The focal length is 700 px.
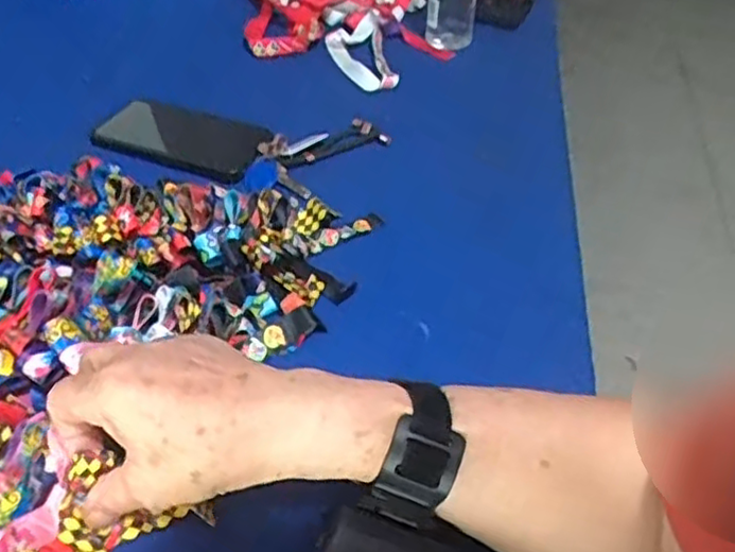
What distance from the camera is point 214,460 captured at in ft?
1.064

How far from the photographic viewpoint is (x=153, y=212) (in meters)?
0.580

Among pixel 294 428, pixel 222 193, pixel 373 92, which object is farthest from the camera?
pixel 373 92

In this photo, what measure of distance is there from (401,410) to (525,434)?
66 millimetres

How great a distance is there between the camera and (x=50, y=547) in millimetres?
368

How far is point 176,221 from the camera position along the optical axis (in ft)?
1.866

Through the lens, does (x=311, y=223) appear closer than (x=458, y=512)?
No

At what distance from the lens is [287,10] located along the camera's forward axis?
931 mm

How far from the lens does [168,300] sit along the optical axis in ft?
1.607

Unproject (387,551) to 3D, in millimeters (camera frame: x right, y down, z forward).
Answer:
(10, 137, 347)

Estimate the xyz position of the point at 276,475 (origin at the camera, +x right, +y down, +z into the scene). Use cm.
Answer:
(-4.3, 9.4, 33.1)

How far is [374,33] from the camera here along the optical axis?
2.922ft

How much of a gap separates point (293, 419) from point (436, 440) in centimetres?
7.1

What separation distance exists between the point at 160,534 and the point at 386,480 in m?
0.137

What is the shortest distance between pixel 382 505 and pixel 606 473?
0.375ft

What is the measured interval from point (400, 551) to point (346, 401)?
8.1 cm

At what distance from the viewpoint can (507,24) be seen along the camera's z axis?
42.70 inches

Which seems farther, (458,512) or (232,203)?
(232,203)

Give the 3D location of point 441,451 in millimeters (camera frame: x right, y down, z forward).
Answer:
(36, 86, 342)

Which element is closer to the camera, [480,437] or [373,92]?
[480,437]

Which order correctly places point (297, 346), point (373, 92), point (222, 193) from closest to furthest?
point (297, 346)
point (222, 193)
point (373, 92)

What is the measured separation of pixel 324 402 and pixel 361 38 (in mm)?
648

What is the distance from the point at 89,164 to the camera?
1.890 ft
